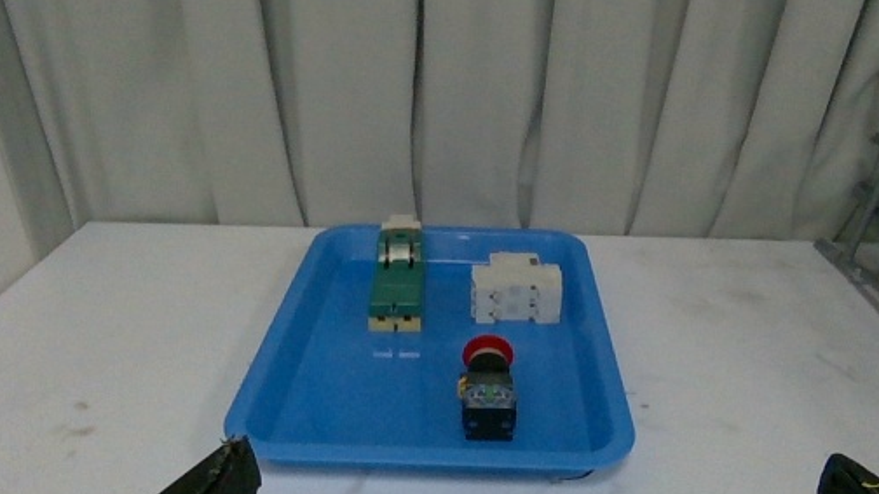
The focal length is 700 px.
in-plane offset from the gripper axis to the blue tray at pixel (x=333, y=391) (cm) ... 11 to the left; 25 down
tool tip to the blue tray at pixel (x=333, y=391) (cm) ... 44
